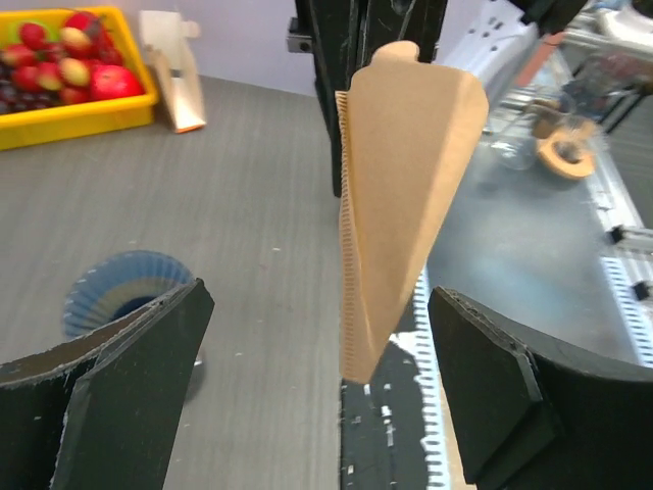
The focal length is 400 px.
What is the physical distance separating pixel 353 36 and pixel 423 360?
45.6 cm

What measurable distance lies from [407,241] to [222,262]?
0.453m

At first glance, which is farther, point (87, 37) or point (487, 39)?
point (87, 37)

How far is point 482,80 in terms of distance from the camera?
0.452 m

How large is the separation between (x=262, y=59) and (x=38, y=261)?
0.495 metres

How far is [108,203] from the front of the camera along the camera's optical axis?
559 mm

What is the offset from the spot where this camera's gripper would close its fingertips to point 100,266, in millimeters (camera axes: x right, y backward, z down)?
(-175, -163, -3)

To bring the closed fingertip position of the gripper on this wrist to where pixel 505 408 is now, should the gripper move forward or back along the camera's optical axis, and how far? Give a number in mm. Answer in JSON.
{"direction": "back", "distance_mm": 58}

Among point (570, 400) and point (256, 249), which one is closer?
point (570, 400)

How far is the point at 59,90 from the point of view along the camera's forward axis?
0.577 metres

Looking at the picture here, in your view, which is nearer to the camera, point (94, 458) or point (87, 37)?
point (94, 458)

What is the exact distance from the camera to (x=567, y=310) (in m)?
0.624

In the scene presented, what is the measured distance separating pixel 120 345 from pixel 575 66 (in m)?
1.289

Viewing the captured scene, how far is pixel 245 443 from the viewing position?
43.8 cm

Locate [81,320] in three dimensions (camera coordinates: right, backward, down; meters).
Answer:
(-0.185, -0.297, 0.055)

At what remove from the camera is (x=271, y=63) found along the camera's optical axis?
0.736m

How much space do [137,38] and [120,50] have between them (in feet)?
0.219

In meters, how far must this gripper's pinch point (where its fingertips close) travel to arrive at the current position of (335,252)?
0.445

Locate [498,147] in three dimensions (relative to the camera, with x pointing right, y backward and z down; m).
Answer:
(0.341, -0.795, -0.199)

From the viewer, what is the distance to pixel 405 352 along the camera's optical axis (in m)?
0.531

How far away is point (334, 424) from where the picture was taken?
1.536ft

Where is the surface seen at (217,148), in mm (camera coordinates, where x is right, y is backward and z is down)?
(-179, -653, -161)

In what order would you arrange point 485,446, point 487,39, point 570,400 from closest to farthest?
point 570,400
point 485,446
point 487,39

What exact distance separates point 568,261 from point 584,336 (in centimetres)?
13.5

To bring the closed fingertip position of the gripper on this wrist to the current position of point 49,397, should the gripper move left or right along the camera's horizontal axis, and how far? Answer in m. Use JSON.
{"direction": "left", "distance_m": 0.041}

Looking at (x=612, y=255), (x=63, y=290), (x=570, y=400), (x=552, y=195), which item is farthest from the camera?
(x=552, y=195)

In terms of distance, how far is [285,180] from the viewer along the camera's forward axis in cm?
64.7
